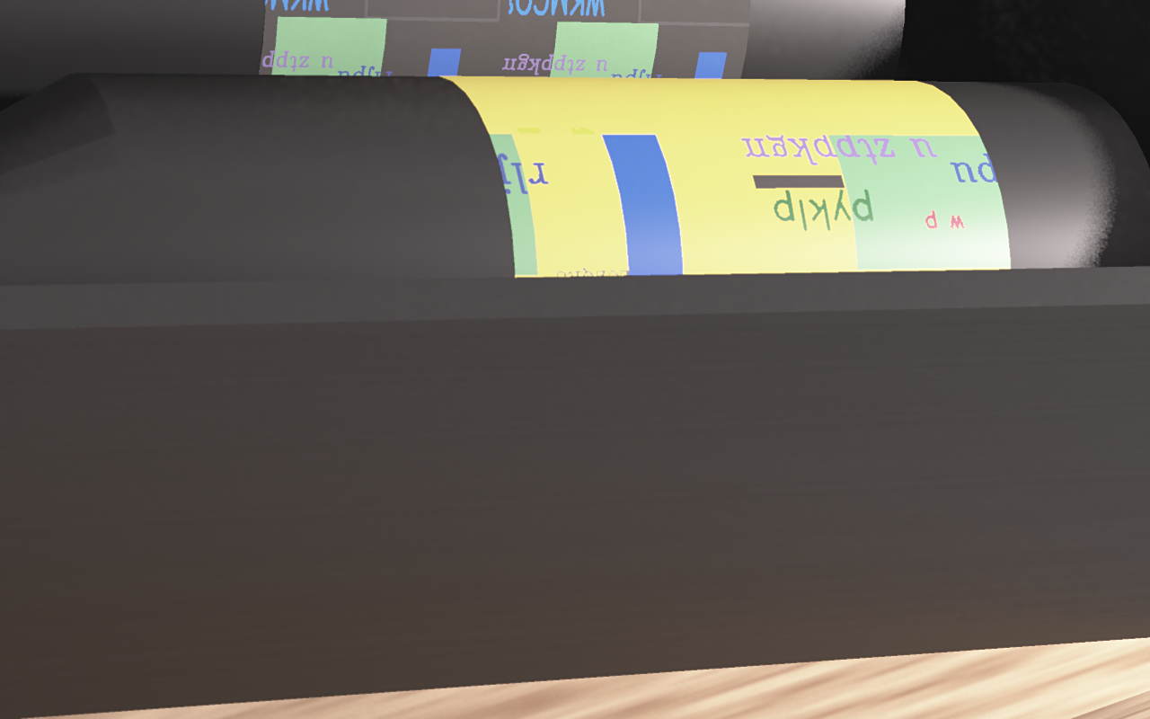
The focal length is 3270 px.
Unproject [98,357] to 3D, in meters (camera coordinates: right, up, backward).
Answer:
(-0.082, 0.000, -0.564)

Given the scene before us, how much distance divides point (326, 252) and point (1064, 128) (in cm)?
18.0

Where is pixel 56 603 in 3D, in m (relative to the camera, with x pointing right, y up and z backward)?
(-0.098, -0.046, -0.619)

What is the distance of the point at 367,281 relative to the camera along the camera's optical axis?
0.584 meters

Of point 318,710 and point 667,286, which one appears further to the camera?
point 318,710

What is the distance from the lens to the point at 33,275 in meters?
0.621

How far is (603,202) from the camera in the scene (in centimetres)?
66.3

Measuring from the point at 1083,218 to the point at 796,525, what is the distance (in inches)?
3.86

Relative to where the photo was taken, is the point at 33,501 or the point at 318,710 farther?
the point at 318,710

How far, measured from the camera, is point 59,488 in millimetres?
591

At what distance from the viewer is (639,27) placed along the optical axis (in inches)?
28.65

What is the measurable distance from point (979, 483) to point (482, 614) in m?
0.107

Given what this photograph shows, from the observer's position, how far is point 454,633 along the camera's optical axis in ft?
2.189

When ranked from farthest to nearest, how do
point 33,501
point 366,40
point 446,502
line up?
1. point 366,40
2. point 446,502
3. point 33,501

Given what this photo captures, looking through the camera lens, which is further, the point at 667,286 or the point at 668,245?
the point at 668,245

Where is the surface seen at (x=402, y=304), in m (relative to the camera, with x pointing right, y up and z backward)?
(-0.031, 0.010, -0.583)

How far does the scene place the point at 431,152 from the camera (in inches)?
25.73

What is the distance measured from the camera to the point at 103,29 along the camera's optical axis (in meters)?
0.678

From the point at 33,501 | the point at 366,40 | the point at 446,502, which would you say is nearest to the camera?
the point at 33,501

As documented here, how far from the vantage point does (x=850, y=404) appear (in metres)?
0.643

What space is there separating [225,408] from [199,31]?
12.9 cm

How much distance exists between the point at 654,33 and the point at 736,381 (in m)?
0.130

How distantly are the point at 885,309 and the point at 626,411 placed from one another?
53 millimetres
